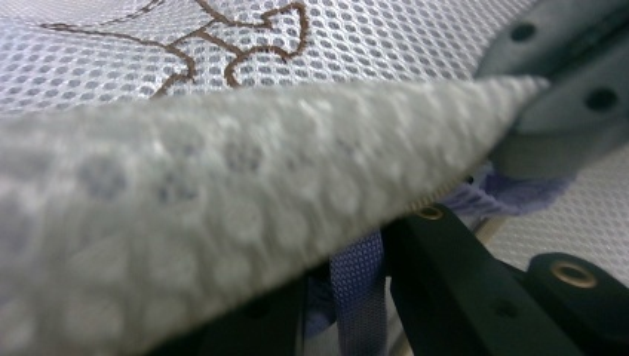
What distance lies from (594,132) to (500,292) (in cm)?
2.9

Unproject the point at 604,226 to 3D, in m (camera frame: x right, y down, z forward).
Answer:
(0.134, 0.022, 0.148)

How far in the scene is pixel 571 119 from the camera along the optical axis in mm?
51

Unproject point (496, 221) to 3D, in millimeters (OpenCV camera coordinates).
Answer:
(81, 19, 142)

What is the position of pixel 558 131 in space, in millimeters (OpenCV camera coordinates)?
(39, -8, 51)

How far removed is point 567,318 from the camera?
0.052 metres

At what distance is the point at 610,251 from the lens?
5.50 inches

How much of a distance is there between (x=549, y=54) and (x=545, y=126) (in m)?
0.014

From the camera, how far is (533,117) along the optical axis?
0.054 m

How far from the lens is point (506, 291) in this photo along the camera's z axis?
0.053 metres

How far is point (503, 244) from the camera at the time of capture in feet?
0.452

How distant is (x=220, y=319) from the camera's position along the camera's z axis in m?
0.052

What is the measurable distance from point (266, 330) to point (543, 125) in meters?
0.056

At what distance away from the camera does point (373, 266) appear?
0.243 ft

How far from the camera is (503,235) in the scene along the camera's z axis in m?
0.142
